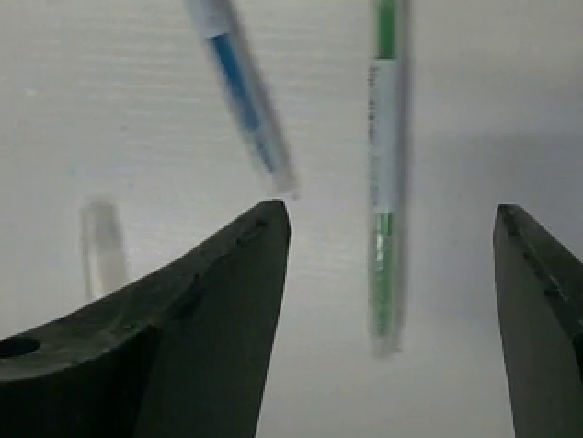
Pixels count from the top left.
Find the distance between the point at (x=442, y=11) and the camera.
About 8.1 inches

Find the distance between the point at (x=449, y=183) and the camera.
About 8.8 inches

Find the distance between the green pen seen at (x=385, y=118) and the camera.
About 8.7 inches

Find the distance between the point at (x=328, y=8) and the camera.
About 8.4 inches

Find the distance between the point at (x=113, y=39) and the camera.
About 9.3 inches

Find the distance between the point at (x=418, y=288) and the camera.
About 9.4 inches

